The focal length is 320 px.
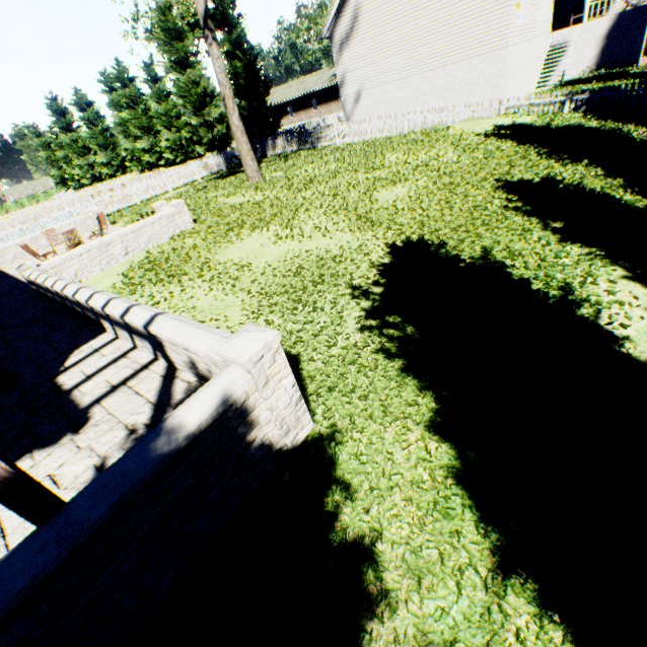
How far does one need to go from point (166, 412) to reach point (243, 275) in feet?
14.5

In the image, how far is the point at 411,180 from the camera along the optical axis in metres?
11.0

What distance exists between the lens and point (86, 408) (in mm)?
4454

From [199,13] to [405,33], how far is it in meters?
11.0

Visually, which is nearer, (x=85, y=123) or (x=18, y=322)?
(x=18, y=322)

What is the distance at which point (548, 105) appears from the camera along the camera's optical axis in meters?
14.9

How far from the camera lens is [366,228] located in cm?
842

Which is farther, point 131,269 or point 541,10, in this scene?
point 541,10

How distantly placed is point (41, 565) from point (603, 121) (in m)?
19.6

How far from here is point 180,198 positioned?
65.7 feet

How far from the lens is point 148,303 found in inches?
294

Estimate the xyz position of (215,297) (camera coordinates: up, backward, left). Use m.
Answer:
(0.57, -7.15, 2.38)

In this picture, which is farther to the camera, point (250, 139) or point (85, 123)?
point (85, 123)

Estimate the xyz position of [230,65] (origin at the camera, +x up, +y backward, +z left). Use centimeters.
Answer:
(2242, -2819, 805)

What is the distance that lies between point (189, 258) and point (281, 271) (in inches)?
140

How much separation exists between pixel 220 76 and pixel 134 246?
1003 centimetres

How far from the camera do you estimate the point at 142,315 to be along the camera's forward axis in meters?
4.46

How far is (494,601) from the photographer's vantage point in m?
2.58

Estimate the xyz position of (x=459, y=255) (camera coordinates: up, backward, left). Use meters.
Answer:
(1.45, -6.90, -2.90)

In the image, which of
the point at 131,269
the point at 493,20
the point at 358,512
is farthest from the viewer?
the point at 493,20

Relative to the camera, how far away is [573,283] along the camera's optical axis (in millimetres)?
5666

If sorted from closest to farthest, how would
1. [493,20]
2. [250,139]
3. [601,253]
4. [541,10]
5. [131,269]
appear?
[601,253] → [131,269] → [493,20] → [541,10] → [250,139]

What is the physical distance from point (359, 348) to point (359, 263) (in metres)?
2.90
